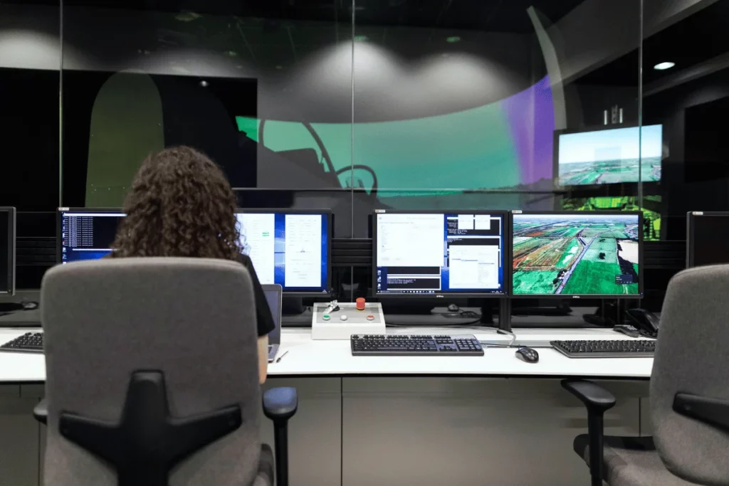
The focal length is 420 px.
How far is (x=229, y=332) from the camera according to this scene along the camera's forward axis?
80cm

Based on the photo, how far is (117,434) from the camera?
2.63 ft

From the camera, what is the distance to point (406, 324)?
79.1 inches

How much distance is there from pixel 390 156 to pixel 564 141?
966mm

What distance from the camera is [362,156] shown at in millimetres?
2283

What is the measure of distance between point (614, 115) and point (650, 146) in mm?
248

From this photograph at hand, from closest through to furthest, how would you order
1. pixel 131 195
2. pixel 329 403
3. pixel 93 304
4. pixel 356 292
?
1. pixel 93 304
2. pixel 131 195
3. pixel 329 403
4. pixel 356 292

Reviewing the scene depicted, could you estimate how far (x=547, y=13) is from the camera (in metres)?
2.39

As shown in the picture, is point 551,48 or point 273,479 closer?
point 273,479

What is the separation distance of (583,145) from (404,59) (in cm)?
109

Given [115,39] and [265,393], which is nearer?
[265,393]

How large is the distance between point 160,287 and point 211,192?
377 mm

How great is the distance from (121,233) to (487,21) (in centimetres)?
222

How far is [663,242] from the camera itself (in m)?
1.99

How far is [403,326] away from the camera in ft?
6.44

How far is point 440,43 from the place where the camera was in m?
2.36

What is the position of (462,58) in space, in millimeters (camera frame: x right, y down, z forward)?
(551, -1037, 2357)

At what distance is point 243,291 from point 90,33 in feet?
7.35

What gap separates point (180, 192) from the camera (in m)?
1.04

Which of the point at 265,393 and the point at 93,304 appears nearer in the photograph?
the point at 93,304

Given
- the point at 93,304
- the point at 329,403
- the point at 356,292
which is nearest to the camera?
the point at 93,304

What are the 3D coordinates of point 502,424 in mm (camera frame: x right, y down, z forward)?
(571, 753, 1737)

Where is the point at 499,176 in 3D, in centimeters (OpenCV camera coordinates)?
(75, -37, 232)
